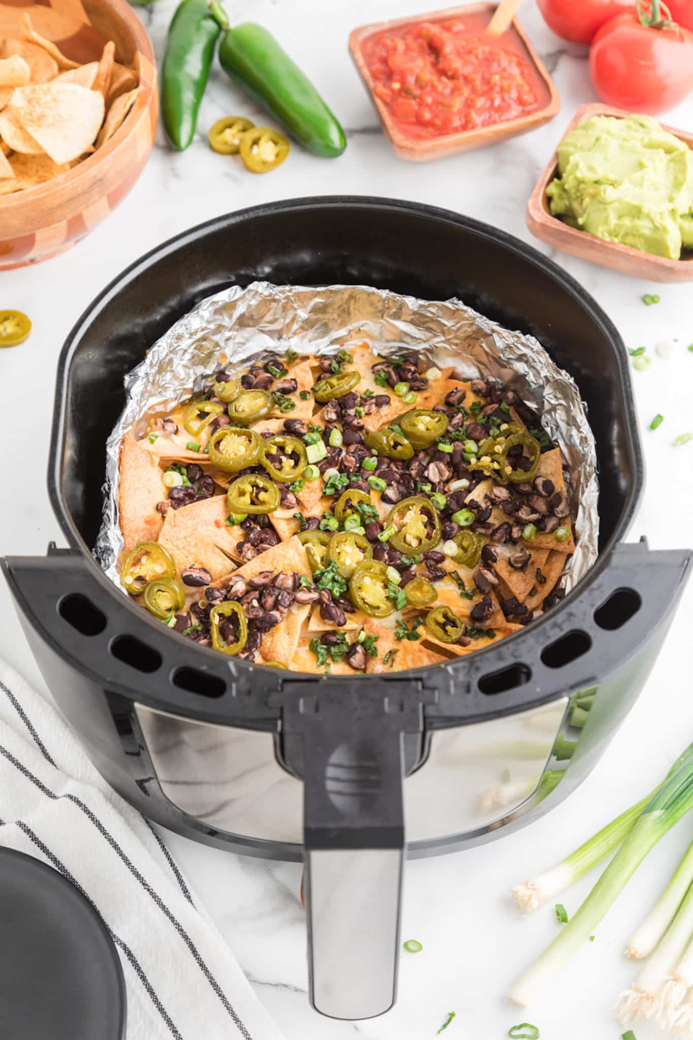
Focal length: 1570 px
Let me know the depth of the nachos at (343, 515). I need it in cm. Close to 64.9 cm.
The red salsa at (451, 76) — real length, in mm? It comes to about 85 mm.
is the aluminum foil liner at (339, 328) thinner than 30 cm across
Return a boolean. True
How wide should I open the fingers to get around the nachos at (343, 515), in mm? Approximately 186 mm.
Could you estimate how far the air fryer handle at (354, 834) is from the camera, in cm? Estimated at 46.8 cm.
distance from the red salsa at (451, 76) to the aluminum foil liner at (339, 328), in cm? Approximately 15.1 cm.
